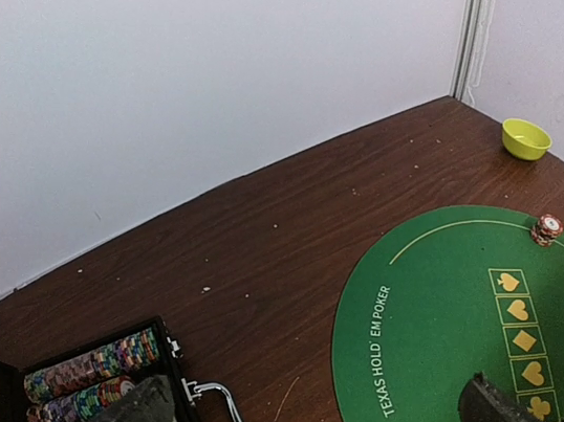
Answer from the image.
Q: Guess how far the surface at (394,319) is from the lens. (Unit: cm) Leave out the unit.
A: 38.4
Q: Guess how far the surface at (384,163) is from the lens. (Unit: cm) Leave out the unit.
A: 60.4
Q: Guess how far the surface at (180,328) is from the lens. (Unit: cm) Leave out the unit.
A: 40.0
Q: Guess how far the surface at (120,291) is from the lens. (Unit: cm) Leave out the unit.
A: 44.3
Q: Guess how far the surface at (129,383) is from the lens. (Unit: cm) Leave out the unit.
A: 32.4
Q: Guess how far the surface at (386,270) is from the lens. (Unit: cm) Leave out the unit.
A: 43.8
